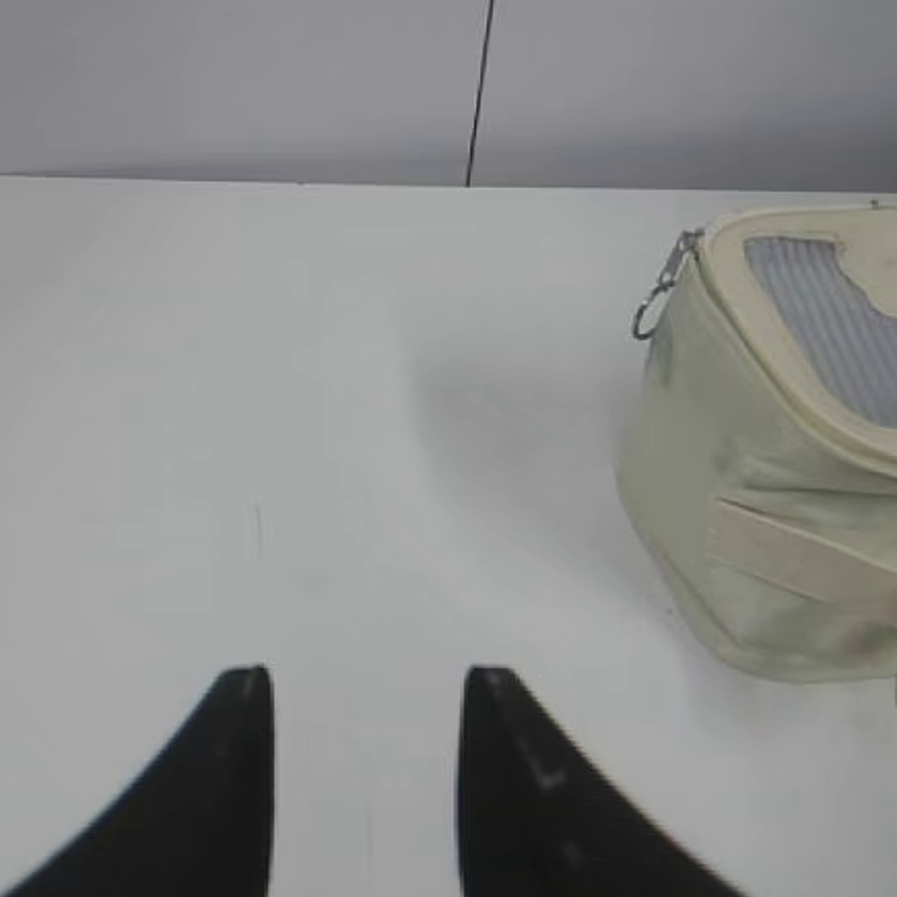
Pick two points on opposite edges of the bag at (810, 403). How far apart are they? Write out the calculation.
Actual size ≈ 16.8 cm
Edges: (810, 211), (810, 679)
Apparent size = 679 − 211 = 468 px
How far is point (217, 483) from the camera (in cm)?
44.0
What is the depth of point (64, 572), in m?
0.40
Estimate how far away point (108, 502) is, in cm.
42.9
